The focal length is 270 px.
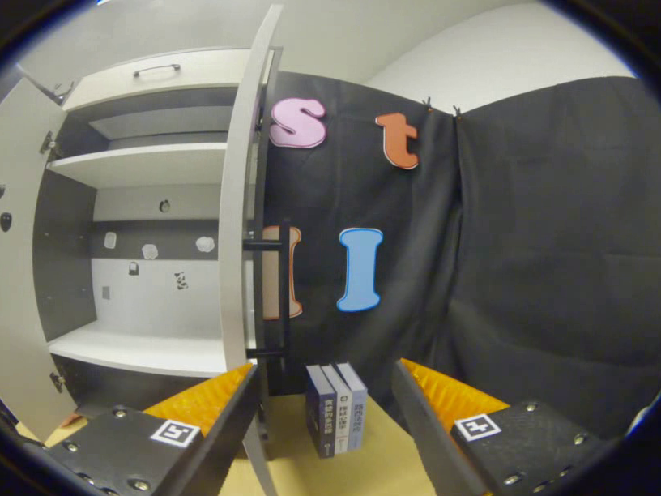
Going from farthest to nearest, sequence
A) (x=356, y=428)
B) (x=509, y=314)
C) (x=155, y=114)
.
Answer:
(x=509, y=314), (x=356, y=428), (x=155, y=114)

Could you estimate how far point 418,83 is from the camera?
3.785ft

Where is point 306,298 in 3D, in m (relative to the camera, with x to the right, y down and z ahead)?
(-0.074, 0.180, 0.788)

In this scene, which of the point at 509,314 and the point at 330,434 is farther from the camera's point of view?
the point at 509,314

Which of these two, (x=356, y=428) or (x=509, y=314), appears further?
(x=509, y=314)

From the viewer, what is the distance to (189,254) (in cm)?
58.9

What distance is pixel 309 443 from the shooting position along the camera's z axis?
57.4 cm

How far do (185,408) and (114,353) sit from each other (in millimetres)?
501

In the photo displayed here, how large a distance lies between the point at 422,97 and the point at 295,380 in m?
1.633

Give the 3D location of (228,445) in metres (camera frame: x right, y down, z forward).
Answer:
(-0.042, 0.093, 0.070)

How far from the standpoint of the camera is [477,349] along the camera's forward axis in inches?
28.38

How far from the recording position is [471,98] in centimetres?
83.8

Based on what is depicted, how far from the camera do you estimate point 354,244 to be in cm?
81.0

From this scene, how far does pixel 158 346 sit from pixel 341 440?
0.538 meters

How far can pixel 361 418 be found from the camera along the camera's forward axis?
0.498 metres

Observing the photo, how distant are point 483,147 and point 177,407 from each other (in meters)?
1.030

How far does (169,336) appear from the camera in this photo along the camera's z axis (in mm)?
543
